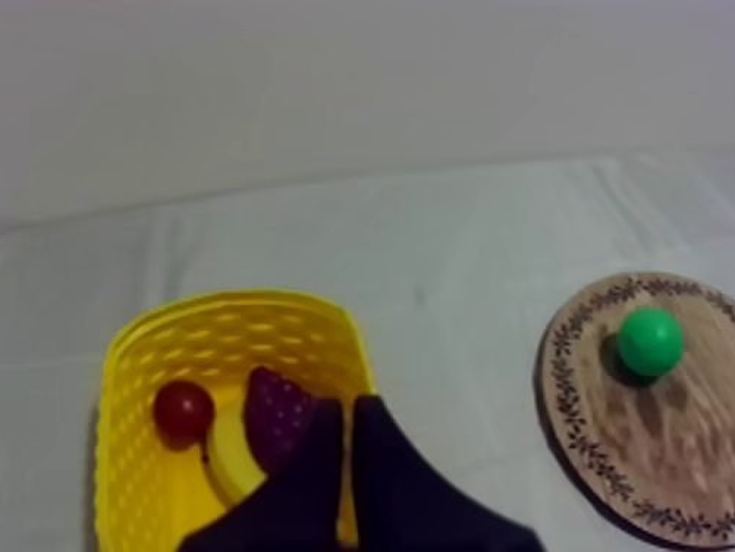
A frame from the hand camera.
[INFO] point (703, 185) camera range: 661 millimeters.
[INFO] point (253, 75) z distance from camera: 612 millimeters.
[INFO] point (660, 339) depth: 458 millimeters.
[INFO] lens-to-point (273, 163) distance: 693 millimeters.
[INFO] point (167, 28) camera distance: 555 millimeters.
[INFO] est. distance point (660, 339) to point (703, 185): 330 millimeters.
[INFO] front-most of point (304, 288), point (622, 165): Point (304, 288).
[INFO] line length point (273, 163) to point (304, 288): 198 millimeters.
